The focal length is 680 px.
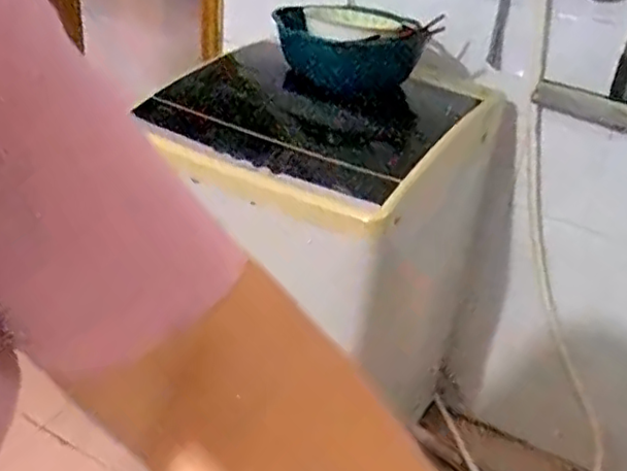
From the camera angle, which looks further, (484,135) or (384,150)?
(484,135)

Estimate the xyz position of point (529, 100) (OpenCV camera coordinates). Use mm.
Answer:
(376, -235, 1175)

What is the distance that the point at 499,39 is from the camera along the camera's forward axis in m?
1.189

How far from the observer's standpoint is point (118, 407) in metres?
0.262

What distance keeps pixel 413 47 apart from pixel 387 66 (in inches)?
3.20

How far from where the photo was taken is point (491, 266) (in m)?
1.346

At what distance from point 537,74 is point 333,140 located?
14.85 inches

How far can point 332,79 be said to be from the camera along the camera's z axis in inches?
42.96

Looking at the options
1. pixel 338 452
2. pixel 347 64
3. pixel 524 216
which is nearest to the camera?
pixel 338 452

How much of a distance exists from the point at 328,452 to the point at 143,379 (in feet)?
0.251

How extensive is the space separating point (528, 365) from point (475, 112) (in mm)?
527

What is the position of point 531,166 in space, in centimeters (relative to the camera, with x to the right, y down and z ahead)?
(40.3, -12.8, 125.0)

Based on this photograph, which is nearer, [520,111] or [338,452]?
[338,452]

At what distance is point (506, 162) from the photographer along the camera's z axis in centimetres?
124.3

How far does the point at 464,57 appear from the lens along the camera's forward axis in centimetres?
121.8

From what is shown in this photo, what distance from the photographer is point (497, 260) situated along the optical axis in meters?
1.341

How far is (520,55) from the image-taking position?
117.7 centimetres

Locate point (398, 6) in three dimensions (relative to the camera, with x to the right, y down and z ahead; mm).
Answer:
(158, -424, 1249)

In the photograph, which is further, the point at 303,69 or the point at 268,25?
the point at 268,25

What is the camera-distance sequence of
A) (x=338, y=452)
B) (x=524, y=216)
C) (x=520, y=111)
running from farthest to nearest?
(x=524, y=216)
(x=520, y=111)
(x=338, y=452)

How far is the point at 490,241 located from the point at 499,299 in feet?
0.406

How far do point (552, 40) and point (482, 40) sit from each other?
0.121 meters

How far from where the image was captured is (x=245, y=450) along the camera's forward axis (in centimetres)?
23.6
